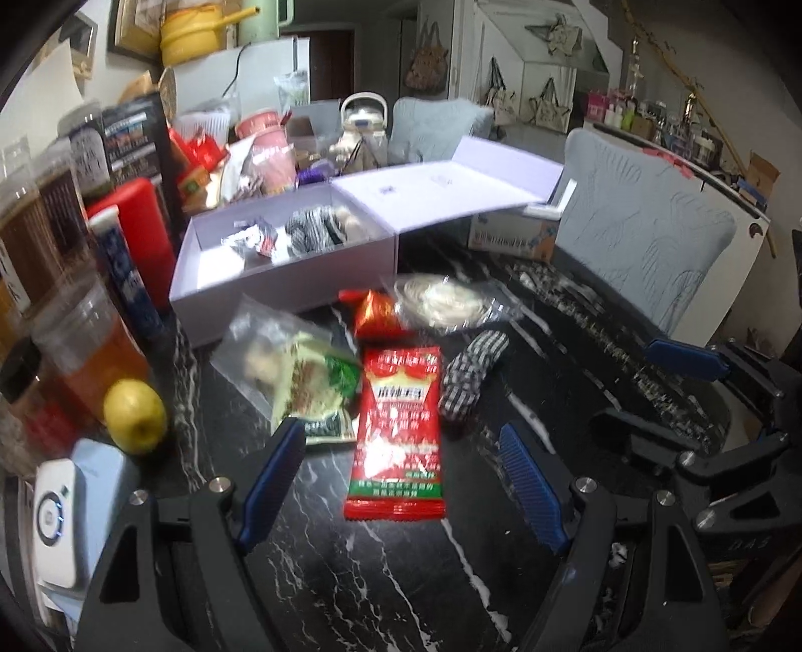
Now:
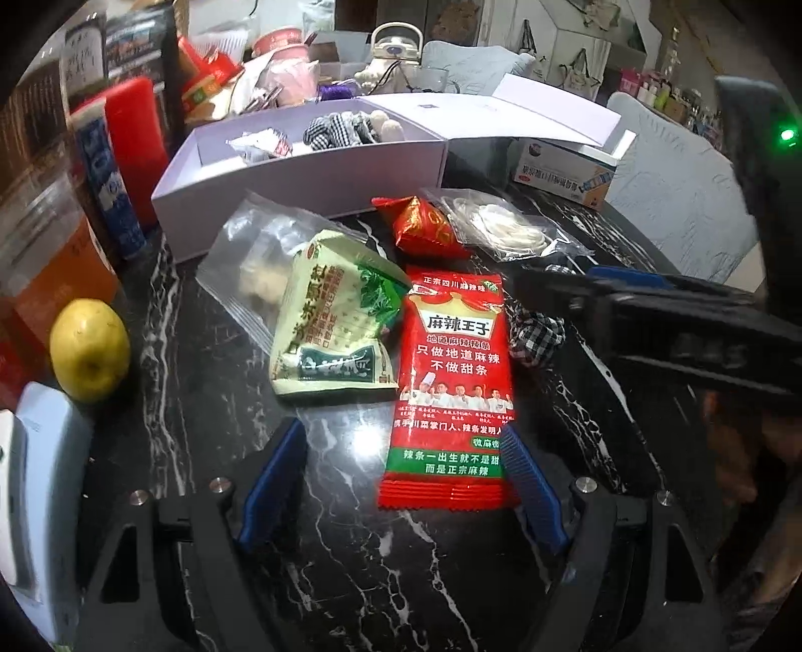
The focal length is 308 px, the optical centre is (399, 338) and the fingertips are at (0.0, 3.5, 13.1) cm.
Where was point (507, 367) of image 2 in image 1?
[435, 421]
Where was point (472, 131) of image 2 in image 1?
[419, 219]
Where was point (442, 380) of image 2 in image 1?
[385, 433]
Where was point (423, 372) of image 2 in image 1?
[373, 428]
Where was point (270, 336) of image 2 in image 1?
[270, 407]
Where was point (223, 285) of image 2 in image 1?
[234, 371]
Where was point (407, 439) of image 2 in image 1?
[362, 474]
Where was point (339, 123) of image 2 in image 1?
[311, 221]
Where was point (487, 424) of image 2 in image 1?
[417, 462]
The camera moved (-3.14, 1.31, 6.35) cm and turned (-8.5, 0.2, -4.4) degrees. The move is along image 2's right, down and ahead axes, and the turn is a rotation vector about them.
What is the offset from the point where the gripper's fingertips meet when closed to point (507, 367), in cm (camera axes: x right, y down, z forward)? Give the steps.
Match in image 1: (435, 421)
Lens distortion: small
With the camera's turn undone = (435, 421) rotated by (8.5, -0.2, 4.4) degrees = (428, 376)
Parallax in x = 428 - 507 = -79 px
Pixels from centre = 428 - 399 = 29 px
Depth = (focal length × move right - pixels from centre × move ahead) / parallax = (308 × (-3.14) - 29 × 6.35) / (-79) = (-967.12 - 184.15) / (-79) = -1151.27 / (-79) = 14.6 cm
Right of the camera ≈ 5.4 cm
Down from the camera ≈ 1.4 cm
Offset = (right, down, depth) - fingertips = (5.4, 1.4, 14.6) - (0.0, 3.5, 13.1) = (5.4, -2.1, 1.5) cm
Between the fingers? no
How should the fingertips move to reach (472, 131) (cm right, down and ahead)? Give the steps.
Match in image 1: (419, 219)
Lens distortion: too large to triangulate
Depth ≈ 21.4 cm
Right of the camera ≈ 6.3 cm
Down from the camera ≈ -17.7 cm
Offset = (right, down, depth) - fingertips = (6.3, -17.7, 21.4) - (0.0, 3.5, 13.1) = (6.3, -21.2, 8.3) cm
Between the fingers? no
